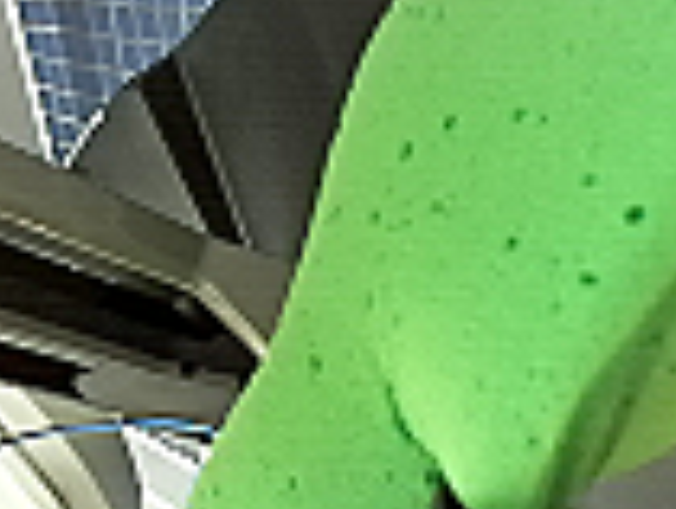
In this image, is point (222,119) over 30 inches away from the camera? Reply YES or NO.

NO

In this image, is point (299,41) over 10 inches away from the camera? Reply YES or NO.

YES

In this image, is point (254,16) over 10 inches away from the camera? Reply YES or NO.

YES

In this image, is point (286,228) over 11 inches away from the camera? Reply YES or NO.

YES

